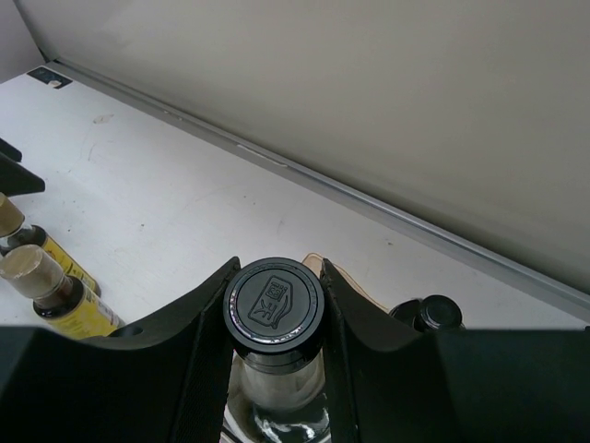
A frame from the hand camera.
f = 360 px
The scene depth at the black cap near column 273, row 302 is 0.106 m.
The breadth of the black cap near column 273, row 302 is about 0.028 m.
The distance between the lens and the short bottle near column 64, row 302 is 0.266 m.
